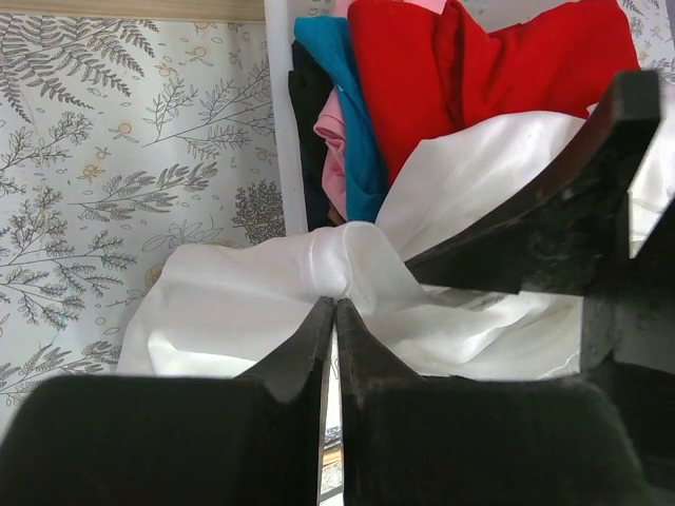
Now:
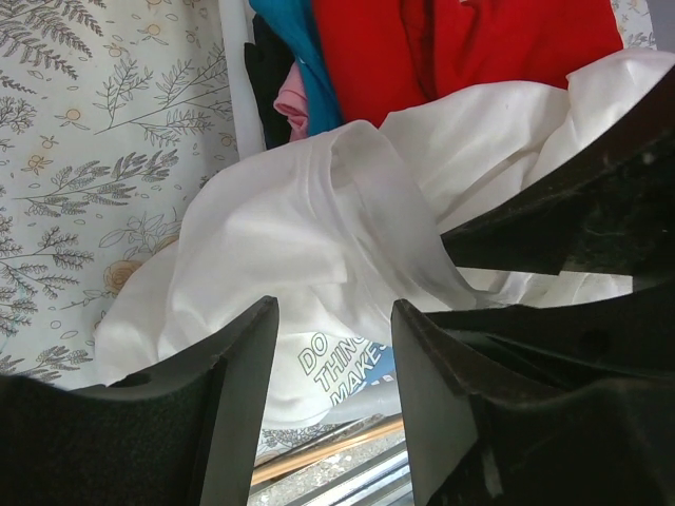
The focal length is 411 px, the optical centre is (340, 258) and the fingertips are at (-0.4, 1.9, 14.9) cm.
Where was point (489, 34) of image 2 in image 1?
[515, 65]
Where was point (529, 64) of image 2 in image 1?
[551, 95]
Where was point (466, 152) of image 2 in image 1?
[490, 178]
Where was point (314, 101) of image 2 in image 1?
[351, 126]
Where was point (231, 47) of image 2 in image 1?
[275, 71]
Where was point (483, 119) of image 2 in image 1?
[507, 147]
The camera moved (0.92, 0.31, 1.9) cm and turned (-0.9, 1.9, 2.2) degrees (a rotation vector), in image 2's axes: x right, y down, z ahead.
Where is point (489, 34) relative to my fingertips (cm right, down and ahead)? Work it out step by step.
Same point in image 1: (515, 65)
Lens distortion: small
With the camera's turn undone = (515, 65) rotated by (0.9, -1.9, -2.2) degrees = (493, 53)
Disparity in y = 53 - 34 = 19 px
Pixels from centre = 53 - 258 = -205 px
Depth = (focal length × move down - pixels from centre × move ahead) / disparity = (411 × 0.31 - (-205) × 1.9) / 19 = (127.41 - (-389.5)) / 19 = 516.91 / 19 = 27.2 cm
Right of the camera ≈ 10.0 cm
Down from the camera ≈ -15.1 cm
Offset = (right, down, depth) - fingertips = (10.0, -15.1, 27.2) - (-0.4, 1.9, 14.9) = (10.4, -17.0, 12.3) cm
Is that point where the fingertips would close? no
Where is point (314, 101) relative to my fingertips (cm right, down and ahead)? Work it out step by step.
Same point in image 1: (351, 126)
Lens distortion: small
With the camera's turn undone = (351, 126) rotated by (0.9, -1.9, -2.2) degrees = (332, 119)
Disparity in x = 332 - 314 = 18 px
Pixels from centre = 332 - 340 = -8 px
Depth = (focal length × move right - pixels from centre × move ahead) / disparity = (411 × 0.92 - (-8) × 1.9) / 18 = (378.12 - (-15.2)) / 18 = 393.32 / 18 = 21.9 cm
Right of the camera = (x - centre x) × depth / focal length = (314 - 340) × 21.9 / 411 = -1.4 cm
Down from the camera = (y - centre y) × depth / focal length = (101 - 258) × 21.9 / 411 = -8.4 cm
Offset = (right, down, depth) - fingertips = (-1.4, -8.4, 21.9) - (-0.4, 1.9, 14.9) = (-1.0, -10.3, 7.0) cm
Is that point where the fingertips would close? no
